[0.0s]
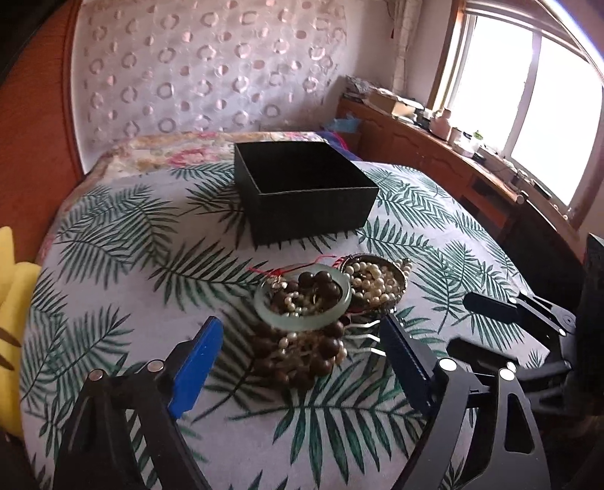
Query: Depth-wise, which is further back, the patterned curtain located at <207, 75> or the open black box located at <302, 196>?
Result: patterned curtain
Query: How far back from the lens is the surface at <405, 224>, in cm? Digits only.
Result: 29
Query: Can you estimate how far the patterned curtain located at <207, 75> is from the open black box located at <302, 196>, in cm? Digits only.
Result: 194
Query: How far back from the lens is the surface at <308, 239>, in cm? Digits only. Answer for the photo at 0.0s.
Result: 23
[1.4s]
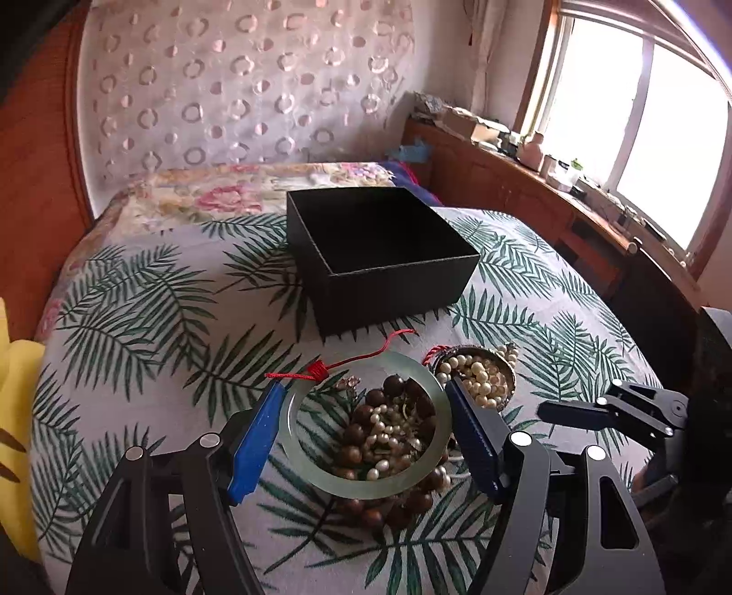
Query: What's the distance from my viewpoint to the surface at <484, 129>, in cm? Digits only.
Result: 136
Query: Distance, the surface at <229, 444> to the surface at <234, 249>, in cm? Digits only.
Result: 22
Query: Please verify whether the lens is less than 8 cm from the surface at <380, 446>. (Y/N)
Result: N
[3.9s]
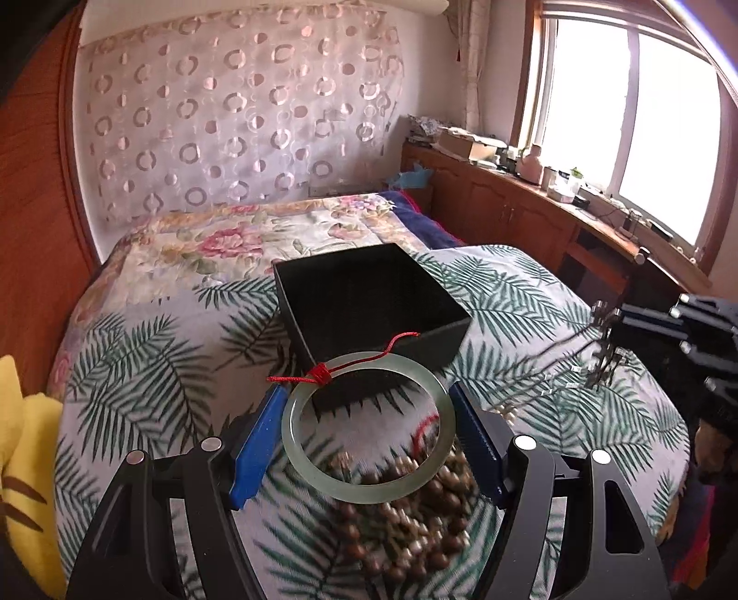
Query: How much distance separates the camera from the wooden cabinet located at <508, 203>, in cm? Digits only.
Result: 130
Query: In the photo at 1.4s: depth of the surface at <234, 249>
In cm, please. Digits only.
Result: 25
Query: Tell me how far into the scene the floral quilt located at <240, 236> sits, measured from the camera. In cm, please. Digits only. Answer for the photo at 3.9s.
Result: 100
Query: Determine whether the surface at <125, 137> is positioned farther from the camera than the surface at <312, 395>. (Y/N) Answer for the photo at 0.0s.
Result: Y
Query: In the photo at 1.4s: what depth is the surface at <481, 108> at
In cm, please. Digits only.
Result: 156
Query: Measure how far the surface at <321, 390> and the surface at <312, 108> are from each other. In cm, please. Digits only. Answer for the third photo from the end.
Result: 223
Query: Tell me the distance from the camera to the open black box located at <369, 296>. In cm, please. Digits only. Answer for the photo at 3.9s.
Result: 30
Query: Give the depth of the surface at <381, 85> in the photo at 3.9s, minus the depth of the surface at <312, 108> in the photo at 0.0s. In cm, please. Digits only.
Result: -28
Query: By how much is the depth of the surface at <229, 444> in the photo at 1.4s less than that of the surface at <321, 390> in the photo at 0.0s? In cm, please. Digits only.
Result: 6
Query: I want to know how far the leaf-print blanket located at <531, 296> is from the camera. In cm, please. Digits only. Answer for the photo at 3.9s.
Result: 34
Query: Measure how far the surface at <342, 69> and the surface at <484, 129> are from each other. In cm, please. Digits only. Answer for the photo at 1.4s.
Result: 103
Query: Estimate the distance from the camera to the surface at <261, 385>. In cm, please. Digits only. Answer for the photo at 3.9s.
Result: 21
